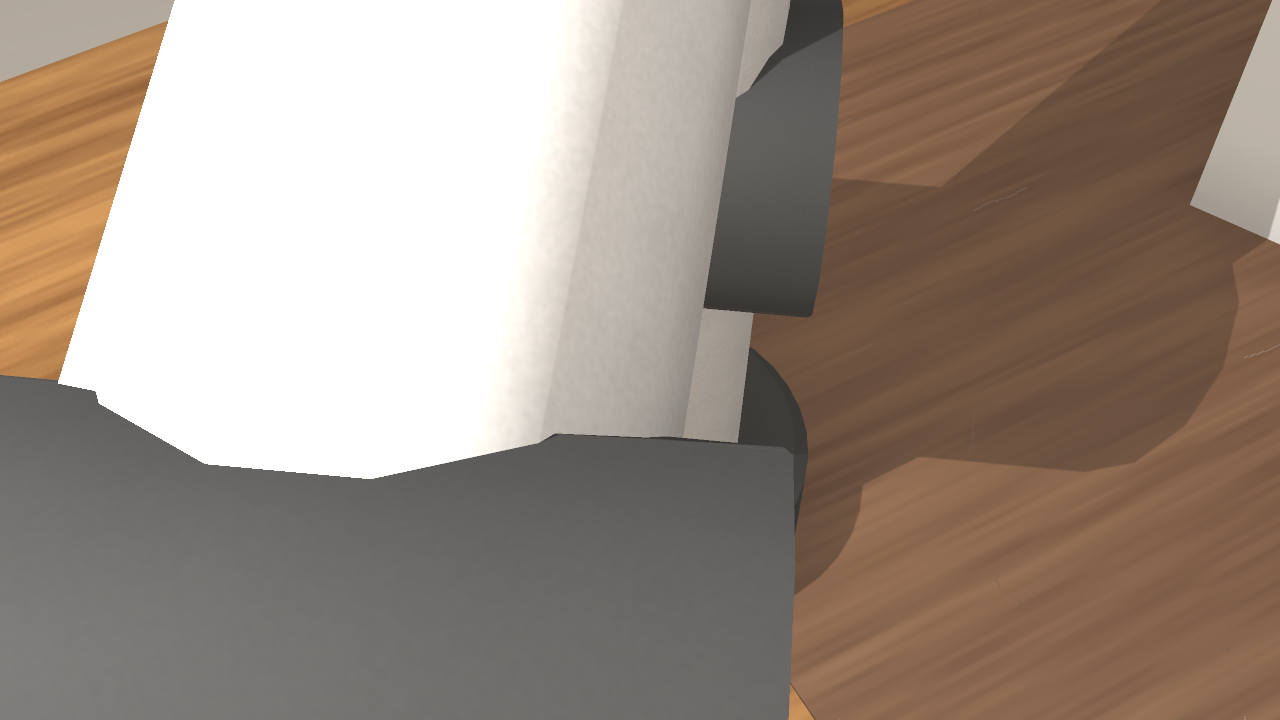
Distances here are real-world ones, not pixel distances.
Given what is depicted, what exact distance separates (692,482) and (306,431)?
0.028m

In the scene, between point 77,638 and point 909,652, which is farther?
point 909,652

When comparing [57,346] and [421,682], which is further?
[57,346]

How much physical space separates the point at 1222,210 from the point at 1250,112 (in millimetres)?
41

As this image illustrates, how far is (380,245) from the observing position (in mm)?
128

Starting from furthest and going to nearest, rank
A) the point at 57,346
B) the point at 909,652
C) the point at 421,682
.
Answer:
the point at 57,346 → the point at 909,652 → the point at 421,682

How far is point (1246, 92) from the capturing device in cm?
51.8

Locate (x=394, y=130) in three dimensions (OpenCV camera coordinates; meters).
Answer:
(-0.019, -0.018, 0.132)

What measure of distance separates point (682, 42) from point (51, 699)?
0.076 meters

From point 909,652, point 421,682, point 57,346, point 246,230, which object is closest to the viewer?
point 421,682

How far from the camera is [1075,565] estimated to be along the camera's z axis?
0.471 metres

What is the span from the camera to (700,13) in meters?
0.151

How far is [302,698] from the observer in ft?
0.352

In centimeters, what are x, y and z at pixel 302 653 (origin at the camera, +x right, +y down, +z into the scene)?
(-2.2, 1.9, 10.9)

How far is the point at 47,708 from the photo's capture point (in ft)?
0.350

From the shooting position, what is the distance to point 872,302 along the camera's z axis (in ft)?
1.735

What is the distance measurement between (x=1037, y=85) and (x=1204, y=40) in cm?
6.9

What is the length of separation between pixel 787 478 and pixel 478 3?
0.045 meters

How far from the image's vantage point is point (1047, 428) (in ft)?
1.642

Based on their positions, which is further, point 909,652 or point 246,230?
point 909,652

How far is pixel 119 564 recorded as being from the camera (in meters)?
0.113

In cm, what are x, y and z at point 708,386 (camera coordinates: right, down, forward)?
(1.6, 0.6, 40.2)
